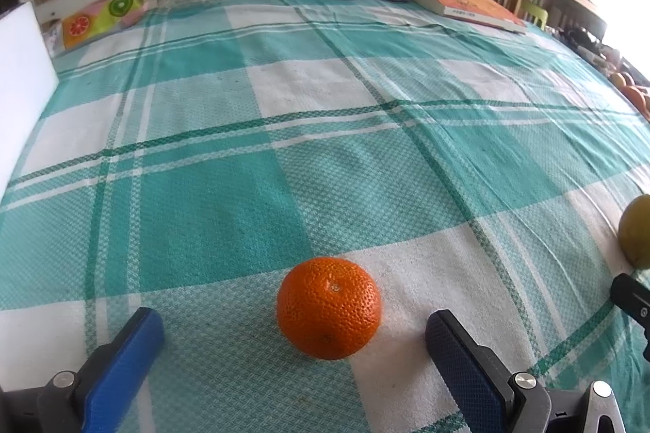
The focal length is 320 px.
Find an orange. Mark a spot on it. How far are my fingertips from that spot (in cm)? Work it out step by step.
Where the fingertips would meet: pixel (291, 304), depth ≈ 13.1 cm
Orange: pixel (328, 315), depth ≈ 8.8 cm
Ahead = object depth - fingertip depth = 8.8 - 13.1 = -4.3 cm
Right of the fingertips ≈ 1.0 cm
Down from the fingertips ≈ -0.8 cm
Total distance = sqrt(ahead^2 + right^2 + down^2) = sqrt((-4.3)^2 + 1.0^2 + (-0.8)^2) = 4.5 cm
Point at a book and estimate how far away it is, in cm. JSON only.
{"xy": [466, 4], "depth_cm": 36.0}
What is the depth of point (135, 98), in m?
0.203
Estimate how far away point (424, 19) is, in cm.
33.6
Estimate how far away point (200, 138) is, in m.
0.172
